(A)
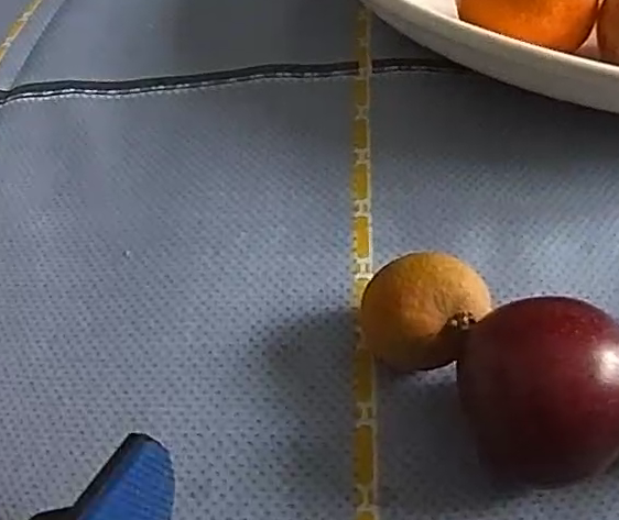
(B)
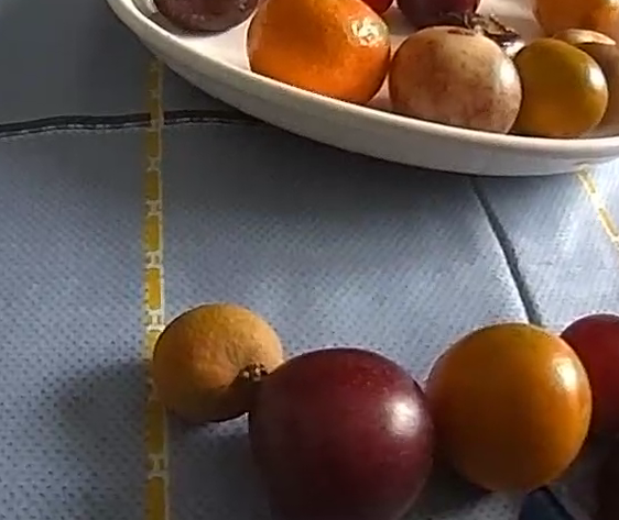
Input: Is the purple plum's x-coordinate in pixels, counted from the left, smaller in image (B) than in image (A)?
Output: yes
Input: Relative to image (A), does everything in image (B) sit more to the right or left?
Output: left
